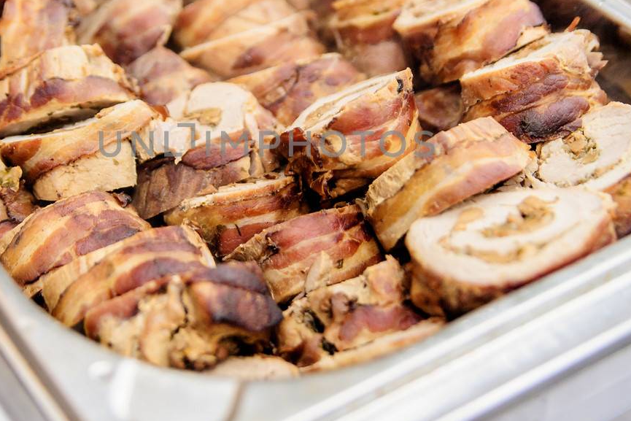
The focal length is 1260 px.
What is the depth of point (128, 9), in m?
0.523
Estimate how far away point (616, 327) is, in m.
0.363
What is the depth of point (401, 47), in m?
0.510
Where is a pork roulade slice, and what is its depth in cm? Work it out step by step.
Position in the image: (503, 244)
Endpoints: (413, 276), (613, 206)
Size in the image = sqrt((613 - 413)^2 + (276 - 206)^2) = 212 px
Actual size: about 6.5 cm
Distance from the camera = focal length * actual size / size in the image = 1260 * 6.5 / 212 = 38.6 cm
